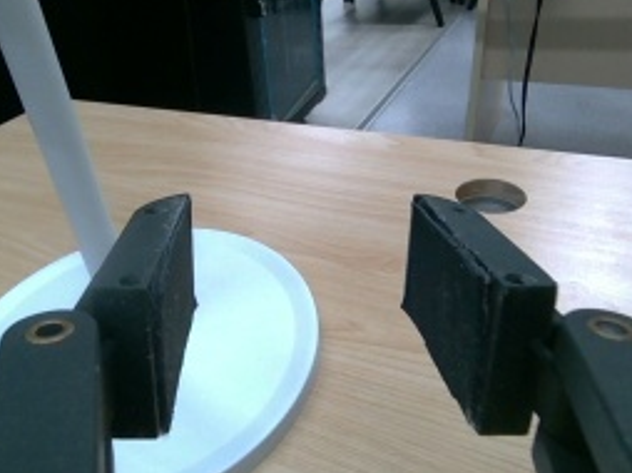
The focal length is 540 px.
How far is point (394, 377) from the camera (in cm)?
27.6
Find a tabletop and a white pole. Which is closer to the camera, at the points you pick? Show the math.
Tabletop: pixel (491, 192), depth ≈ 41.2 cm
White pole: pixel (36, 98), depth ≈ 21.7 cm
Depths: 21.7 < 41.2
Closer to the camera: white pole
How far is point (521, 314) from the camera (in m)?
0.074
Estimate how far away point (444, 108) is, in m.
2.126
